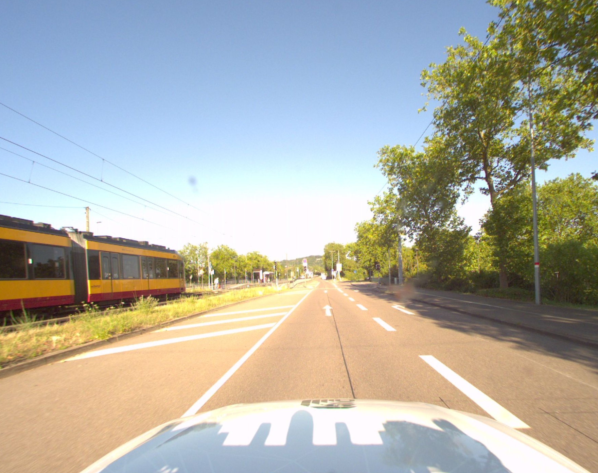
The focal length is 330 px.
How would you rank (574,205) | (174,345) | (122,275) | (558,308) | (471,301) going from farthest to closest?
(574,205), (122,275), (471,301), (558,308), (174,345)

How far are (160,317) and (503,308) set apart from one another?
12.3m

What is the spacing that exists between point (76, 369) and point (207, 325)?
479cm

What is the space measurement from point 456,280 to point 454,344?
1925cm

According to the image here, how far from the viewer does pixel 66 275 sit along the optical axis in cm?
1469

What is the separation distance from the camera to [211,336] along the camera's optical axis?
8.49m

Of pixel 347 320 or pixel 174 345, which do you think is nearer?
pixel 174 345

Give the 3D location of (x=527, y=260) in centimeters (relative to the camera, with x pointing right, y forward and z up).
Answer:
(1197, 1630, -123)

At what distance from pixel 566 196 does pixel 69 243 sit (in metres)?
54.6

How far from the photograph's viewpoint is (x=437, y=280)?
27.7 metres

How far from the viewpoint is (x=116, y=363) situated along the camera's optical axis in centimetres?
603

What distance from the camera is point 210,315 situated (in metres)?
13.4

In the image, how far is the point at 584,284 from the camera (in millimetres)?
12274

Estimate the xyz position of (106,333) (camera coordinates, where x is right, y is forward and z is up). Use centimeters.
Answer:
(-447, 787, -225)

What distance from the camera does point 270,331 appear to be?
9.19 metres

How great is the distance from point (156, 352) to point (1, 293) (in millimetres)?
8555

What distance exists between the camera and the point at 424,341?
712 cm

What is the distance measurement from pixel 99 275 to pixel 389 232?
20346mm

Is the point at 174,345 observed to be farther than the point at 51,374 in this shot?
Yes

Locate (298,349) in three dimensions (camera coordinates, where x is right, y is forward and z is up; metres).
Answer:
(0.00, 6.88, -2.38)

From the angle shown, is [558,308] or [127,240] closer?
[558,308]

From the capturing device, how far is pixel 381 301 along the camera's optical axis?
18392 millimetres

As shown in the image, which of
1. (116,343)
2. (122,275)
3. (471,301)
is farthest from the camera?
(122,275)
